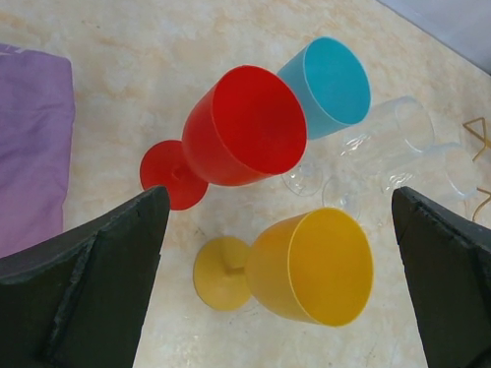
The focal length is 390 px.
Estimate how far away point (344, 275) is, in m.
0.31
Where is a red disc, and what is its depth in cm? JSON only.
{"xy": [162, 166], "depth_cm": 39.2}
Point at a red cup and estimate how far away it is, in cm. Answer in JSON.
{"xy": [244, 136], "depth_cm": 33.4}
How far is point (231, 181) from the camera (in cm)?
28.6
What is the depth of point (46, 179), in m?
0.31
